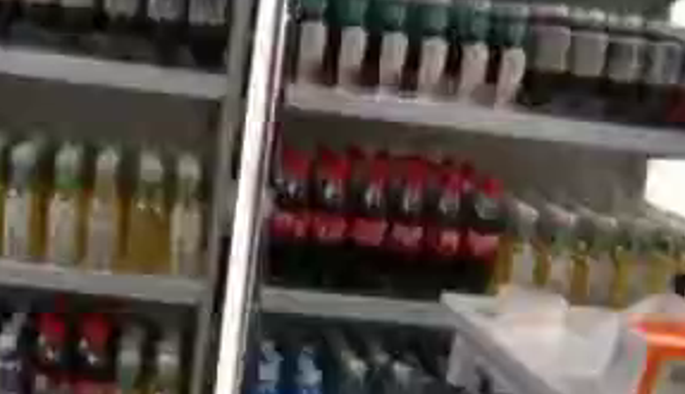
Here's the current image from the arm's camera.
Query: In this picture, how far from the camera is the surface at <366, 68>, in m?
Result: 1.455 meters
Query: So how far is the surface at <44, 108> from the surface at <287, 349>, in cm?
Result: 71.1 centimeters
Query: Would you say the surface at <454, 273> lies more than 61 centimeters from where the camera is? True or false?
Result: True
